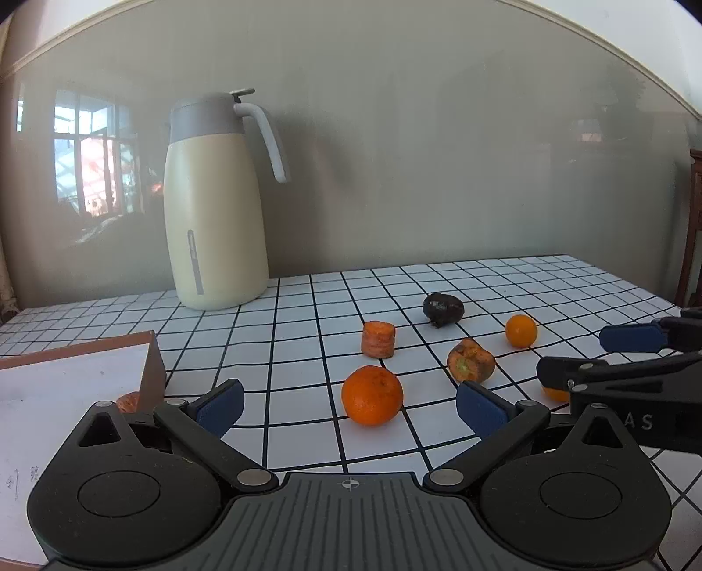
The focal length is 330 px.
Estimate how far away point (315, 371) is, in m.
0.269
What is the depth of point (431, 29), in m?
0.417
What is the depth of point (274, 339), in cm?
32.2
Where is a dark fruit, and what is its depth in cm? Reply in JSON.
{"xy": [442, 308], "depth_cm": 31.8}
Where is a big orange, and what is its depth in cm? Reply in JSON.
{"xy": [371, 395], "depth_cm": 19.4}
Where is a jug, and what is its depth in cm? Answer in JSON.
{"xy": [215, 238], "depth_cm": 36.1}
